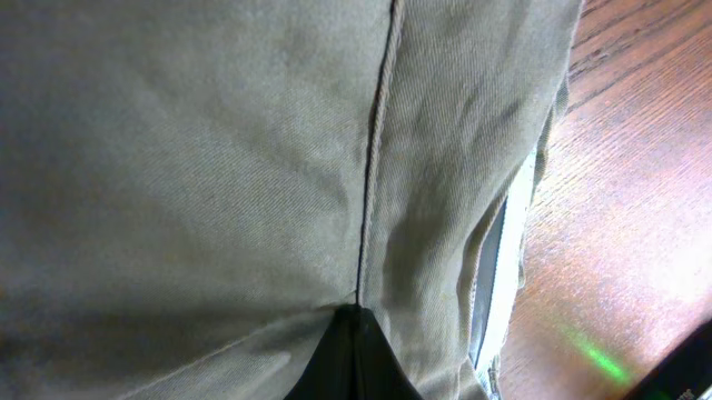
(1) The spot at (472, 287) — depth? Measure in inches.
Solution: 4.8
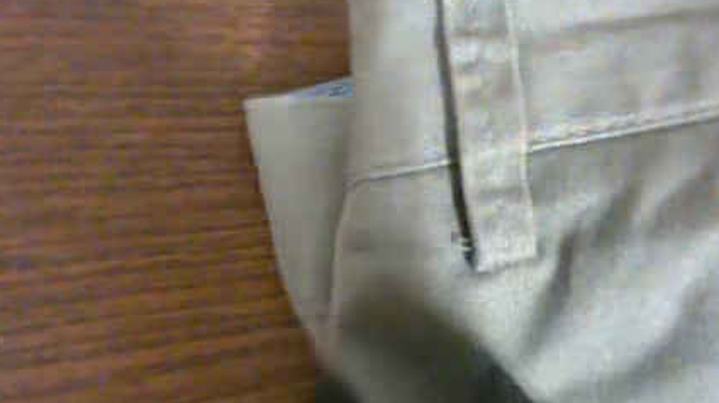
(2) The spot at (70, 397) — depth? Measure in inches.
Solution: 3.7
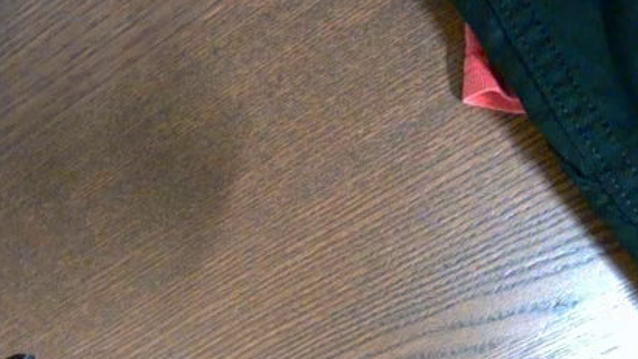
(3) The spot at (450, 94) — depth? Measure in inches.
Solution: 7.8
